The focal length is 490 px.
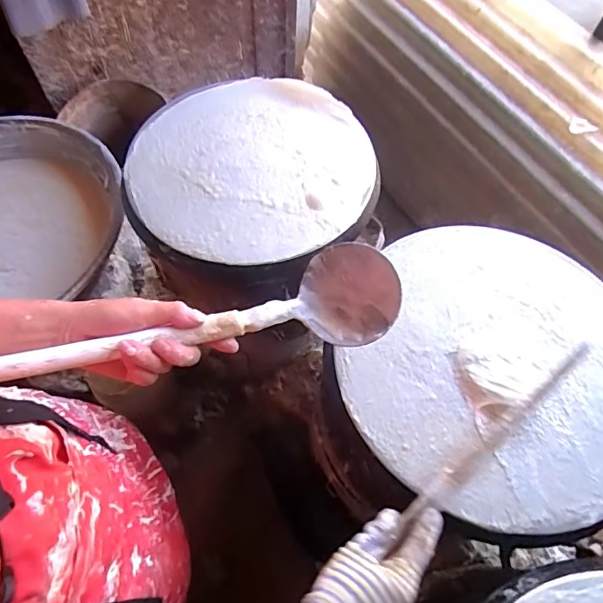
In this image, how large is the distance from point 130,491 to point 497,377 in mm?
456

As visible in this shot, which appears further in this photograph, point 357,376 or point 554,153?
point 554,153

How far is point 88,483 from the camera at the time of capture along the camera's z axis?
18.22 inches

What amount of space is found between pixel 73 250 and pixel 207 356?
1.104 ft

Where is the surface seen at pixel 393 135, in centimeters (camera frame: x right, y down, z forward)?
(27.3, -50.5, 147.8)

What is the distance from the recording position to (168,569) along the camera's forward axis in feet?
2.02

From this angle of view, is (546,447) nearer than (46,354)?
No

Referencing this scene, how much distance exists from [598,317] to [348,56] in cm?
125.9

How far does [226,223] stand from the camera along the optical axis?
658 millimetres

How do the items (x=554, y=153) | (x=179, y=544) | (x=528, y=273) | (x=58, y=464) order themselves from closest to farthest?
(x=58, y=464)
(x=528, y=273)
(x=179, y=544)
(x=554, y=153)

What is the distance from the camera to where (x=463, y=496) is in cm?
53.1

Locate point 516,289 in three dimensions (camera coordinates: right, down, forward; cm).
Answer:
(27.3, -1.8, 65.0)

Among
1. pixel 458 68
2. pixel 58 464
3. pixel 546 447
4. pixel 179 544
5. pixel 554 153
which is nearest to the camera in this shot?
pixel 58 464

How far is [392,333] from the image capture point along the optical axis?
0.61m

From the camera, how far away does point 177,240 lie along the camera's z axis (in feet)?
2.12

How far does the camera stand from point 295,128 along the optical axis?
76.3 cm

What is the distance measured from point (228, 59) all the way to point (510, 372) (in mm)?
1384

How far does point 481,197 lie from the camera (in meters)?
1.33

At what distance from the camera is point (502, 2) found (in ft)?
4.76

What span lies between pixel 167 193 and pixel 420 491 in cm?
49.9

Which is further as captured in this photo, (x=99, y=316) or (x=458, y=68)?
(x=458, y=68)

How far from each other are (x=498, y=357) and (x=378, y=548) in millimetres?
252

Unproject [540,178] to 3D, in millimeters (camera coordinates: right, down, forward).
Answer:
(596, -312, 1261)
